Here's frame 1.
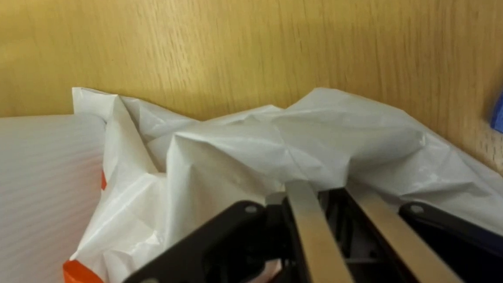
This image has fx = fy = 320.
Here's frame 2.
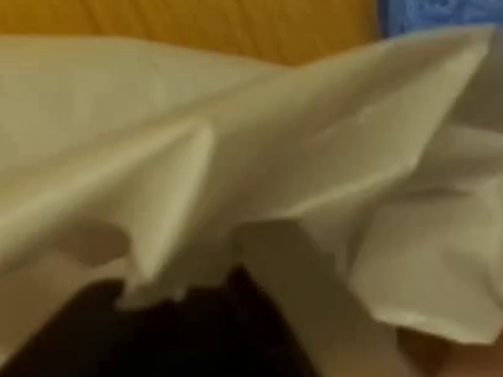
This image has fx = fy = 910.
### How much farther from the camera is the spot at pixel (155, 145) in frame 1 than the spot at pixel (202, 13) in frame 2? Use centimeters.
5.8 centimeters

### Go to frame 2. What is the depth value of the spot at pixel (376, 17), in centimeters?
around 18.5 centimeters

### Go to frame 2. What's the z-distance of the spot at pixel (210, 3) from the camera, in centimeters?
around 18.3 centimeters

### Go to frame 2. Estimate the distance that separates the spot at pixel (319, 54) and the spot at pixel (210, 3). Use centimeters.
around 2.5 centimeters

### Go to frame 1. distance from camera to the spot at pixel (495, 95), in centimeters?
around 16.3 centimeters

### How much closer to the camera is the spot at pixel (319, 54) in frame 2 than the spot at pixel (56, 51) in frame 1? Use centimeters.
9.8 centimeters

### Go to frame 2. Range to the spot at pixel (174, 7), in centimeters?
around 18.3 centimeters

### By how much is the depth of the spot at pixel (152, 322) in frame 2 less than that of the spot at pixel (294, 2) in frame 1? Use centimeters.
8.1 centimeters

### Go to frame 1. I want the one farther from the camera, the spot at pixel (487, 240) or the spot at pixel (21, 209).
the spot at pixel (21, 209)

